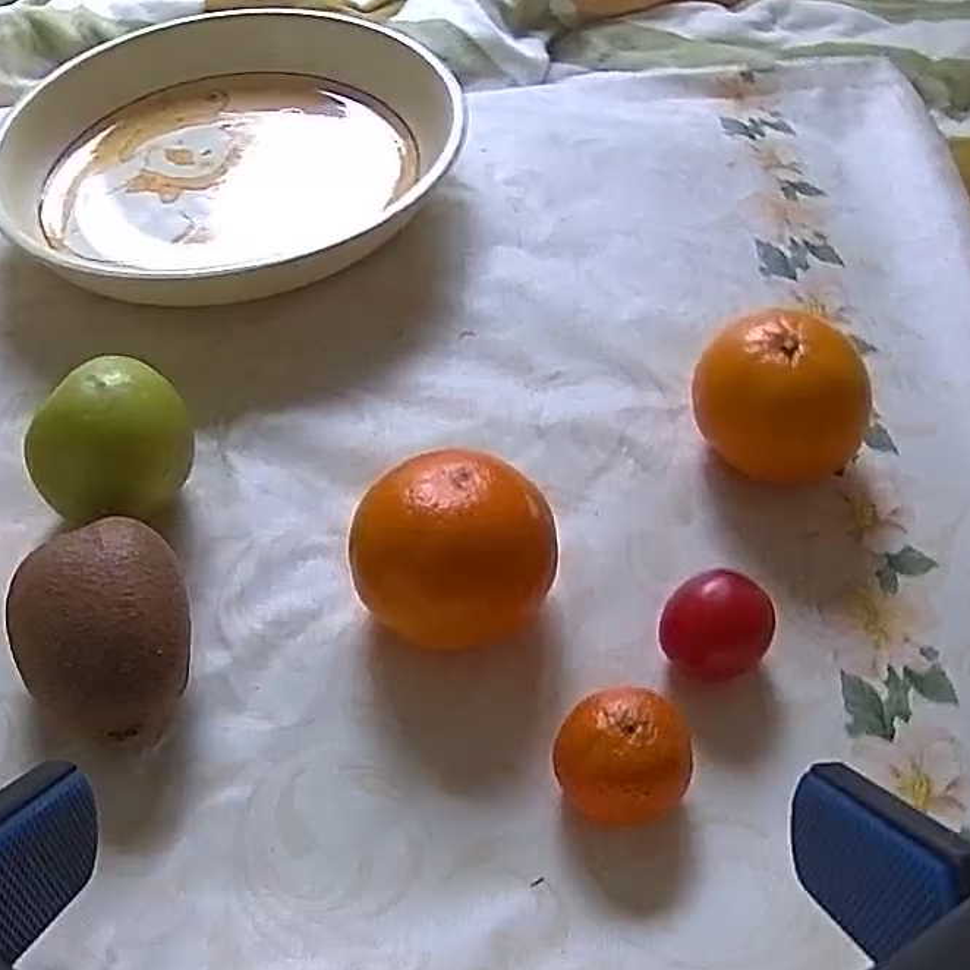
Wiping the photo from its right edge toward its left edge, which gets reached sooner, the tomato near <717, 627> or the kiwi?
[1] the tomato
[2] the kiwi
1
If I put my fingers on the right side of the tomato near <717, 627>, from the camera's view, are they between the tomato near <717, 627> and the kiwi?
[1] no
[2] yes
1
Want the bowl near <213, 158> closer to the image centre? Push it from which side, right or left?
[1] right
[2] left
2
